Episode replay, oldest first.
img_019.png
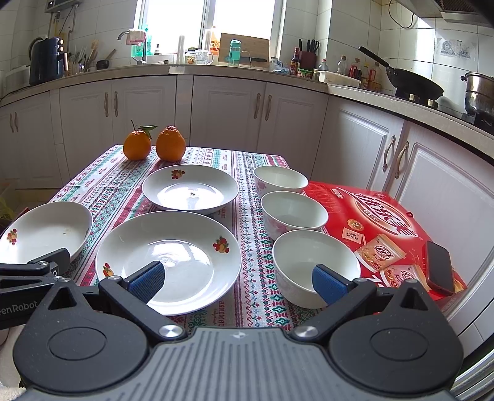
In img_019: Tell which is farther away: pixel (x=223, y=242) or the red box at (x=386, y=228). the red box at (x=386, y=228)
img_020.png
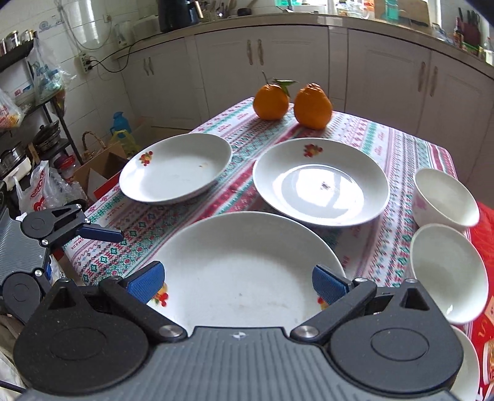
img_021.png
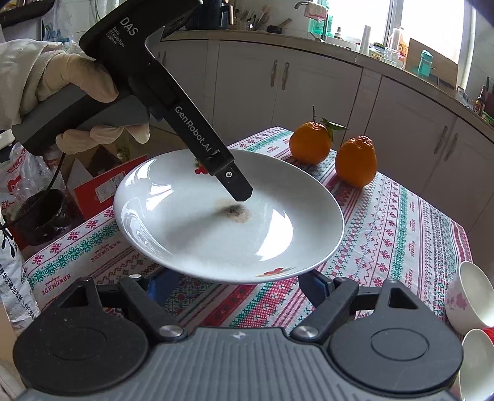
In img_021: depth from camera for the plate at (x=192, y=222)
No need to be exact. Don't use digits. seventeen centimetres
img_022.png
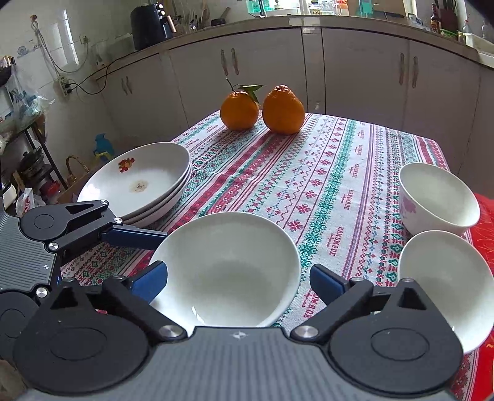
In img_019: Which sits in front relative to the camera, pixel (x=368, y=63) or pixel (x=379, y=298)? pixel (x=379, y=298)
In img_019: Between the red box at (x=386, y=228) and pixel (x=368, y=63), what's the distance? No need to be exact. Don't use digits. one hundred forty centimetres
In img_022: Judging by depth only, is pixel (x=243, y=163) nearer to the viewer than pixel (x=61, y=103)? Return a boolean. true
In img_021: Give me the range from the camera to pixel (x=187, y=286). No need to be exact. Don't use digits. twenty-one centimetres
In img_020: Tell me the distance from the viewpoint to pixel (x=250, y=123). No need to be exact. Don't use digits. forty-eight centimetres
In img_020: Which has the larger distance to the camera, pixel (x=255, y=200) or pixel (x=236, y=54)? pixel (x=236, y=54)
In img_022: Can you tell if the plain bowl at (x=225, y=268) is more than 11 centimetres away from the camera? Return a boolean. true
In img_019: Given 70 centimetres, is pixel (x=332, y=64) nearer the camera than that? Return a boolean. false
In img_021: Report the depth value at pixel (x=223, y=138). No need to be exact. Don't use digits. one hundred thirty-three centimetres
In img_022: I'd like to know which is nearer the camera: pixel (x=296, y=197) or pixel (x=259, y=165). pixel (x=296, y=197)
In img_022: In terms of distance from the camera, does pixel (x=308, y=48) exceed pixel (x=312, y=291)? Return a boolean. true
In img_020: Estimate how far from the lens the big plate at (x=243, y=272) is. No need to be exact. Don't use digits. twenty-two centimetres
